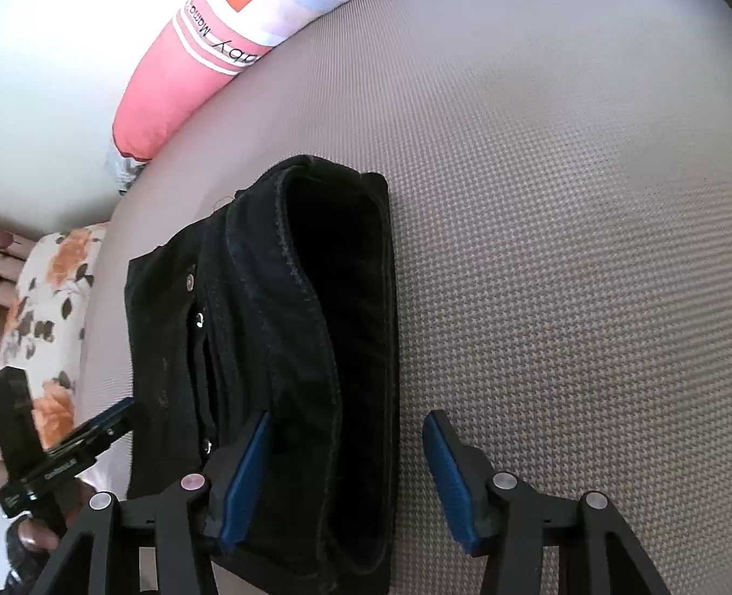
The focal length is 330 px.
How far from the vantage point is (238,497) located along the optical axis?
0.069 meters

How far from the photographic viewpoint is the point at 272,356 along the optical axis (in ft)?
0.361

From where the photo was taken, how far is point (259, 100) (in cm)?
31.0

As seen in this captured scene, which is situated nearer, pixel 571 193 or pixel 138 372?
pixel 571 193

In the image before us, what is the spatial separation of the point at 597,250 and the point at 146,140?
2.183ft

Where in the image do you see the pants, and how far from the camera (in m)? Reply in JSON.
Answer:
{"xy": [295, 353], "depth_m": 0.107}

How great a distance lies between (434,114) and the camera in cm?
17.3

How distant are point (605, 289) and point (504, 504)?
8.7 cm

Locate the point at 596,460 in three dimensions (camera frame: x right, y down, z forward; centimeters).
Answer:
(8.2, 5.4, 8.6)

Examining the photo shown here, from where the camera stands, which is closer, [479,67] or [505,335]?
[505,335]

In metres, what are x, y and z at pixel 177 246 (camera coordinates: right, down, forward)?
(-0.116, -0.034, 0.183)

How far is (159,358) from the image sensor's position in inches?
7.17

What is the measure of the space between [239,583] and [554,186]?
0.943 ft

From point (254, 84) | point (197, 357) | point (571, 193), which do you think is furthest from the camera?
point (254, 84)

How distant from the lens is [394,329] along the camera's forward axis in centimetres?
13.1

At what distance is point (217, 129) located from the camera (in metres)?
0.351

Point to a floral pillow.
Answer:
(53, 320)

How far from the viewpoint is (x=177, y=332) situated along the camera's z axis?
16.7cm
